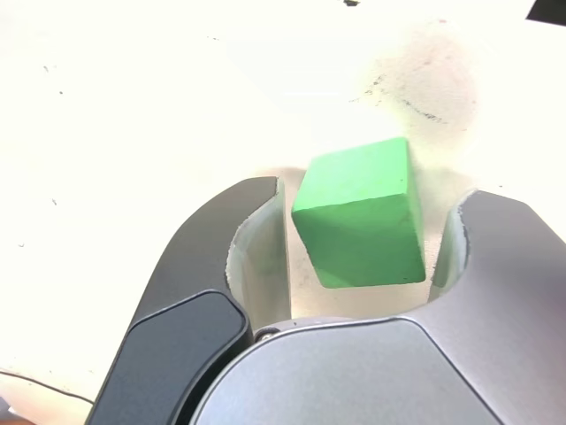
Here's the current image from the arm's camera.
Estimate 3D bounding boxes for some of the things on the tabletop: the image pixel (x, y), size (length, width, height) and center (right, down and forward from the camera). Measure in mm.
1. green cube: [355, 212], [40, 37, 44], [32, -2, 134] mm

